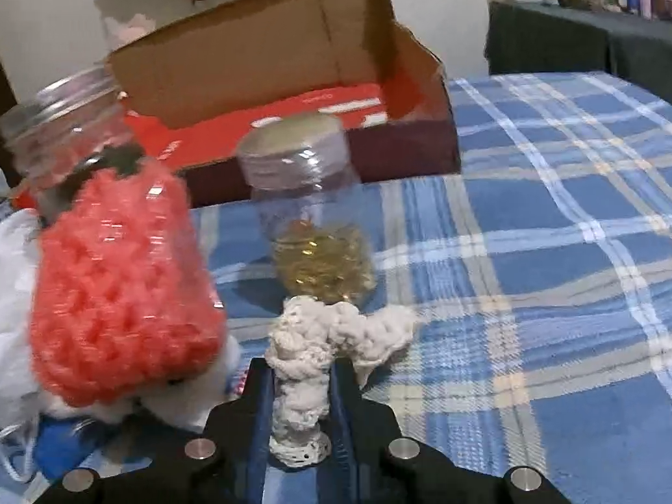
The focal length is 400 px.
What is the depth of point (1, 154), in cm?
124.2
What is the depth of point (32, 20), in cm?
108.8
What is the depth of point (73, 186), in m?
0.143
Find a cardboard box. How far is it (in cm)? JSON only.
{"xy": [328, 40], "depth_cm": 41.1}
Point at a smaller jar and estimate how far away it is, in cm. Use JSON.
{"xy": [306, 193], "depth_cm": 13.7}
